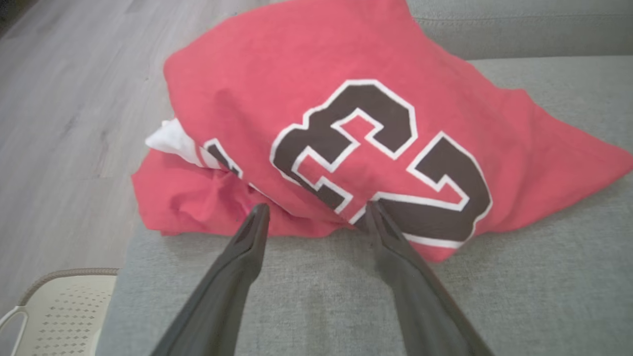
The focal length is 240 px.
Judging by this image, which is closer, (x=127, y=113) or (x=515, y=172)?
(x=515, y=172)

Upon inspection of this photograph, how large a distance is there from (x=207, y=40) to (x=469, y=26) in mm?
339

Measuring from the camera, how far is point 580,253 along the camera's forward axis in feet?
0.41

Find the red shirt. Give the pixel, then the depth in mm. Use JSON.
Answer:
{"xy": [296, 74], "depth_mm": 115}

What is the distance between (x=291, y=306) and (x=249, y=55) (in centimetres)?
13.6

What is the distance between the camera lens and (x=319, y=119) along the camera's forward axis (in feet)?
0.35

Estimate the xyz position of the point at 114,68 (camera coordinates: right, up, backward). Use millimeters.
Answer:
(-779, 462, -896)

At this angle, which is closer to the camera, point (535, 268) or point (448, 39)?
point (535, 268)

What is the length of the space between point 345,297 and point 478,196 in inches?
3.28

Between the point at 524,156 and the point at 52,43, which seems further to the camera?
the point at 52,43

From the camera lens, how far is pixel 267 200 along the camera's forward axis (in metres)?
0.13

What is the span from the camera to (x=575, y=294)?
4.57 inches

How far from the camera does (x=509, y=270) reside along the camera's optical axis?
126 millimetres

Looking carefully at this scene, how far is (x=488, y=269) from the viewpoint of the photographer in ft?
0.42

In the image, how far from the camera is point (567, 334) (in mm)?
109

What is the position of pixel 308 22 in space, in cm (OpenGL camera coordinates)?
(-0.4, 8.9, -12.7)

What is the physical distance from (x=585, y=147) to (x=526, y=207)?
0.228 ft

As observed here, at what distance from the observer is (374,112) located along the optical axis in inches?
4.22
